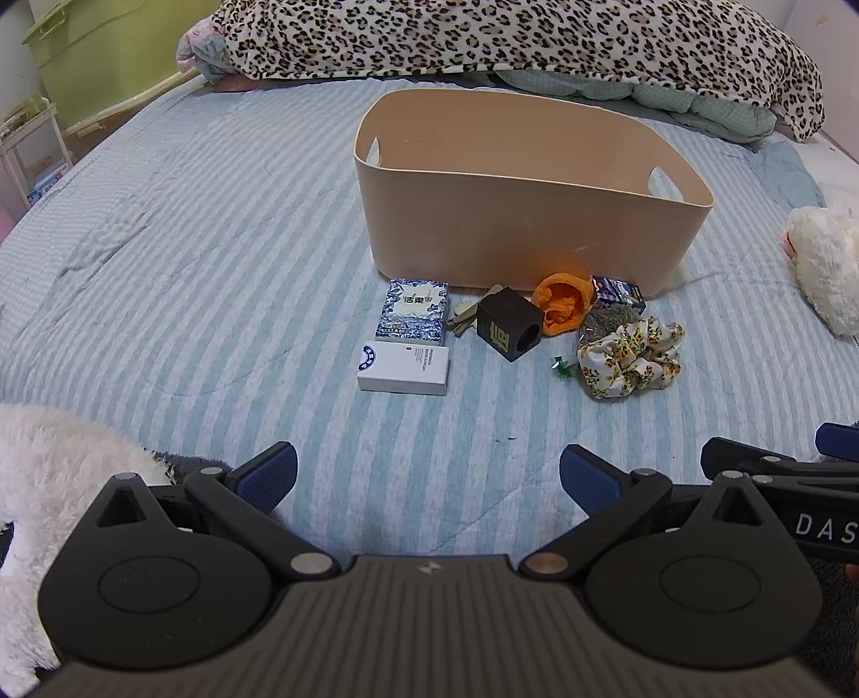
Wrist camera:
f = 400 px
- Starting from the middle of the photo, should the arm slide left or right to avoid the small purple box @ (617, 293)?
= left
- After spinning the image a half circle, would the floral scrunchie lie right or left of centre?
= left
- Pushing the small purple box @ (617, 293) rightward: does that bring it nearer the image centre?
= no
